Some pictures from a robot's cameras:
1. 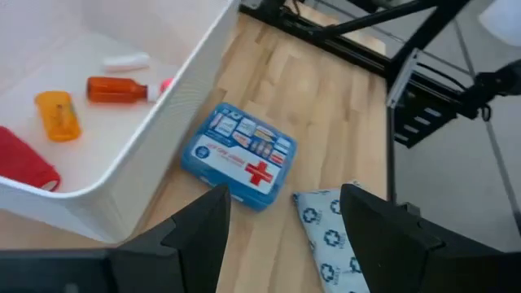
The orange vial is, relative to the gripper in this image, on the left.
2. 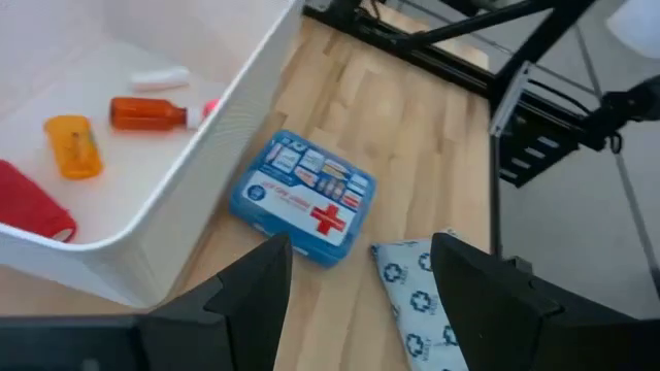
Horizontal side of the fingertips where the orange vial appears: left
